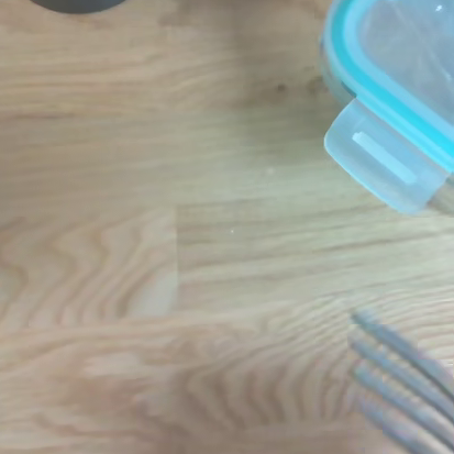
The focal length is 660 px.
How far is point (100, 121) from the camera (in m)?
0.304
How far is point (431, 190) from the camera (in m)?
0.250
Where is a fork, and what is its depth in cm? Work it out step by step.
Location: (438, 427)
Edge pixels: (385, 433), (439, 364)
Size in the image = sqrt((439 - 385)^2 + (433 - 364)^2) = 88 px
Physical size: about 3.6 cm
Distance = focal length * physical size / size in the image = 660 * 3.6 / 88 = 27.0 cm
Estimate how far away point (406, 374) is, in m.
0.270
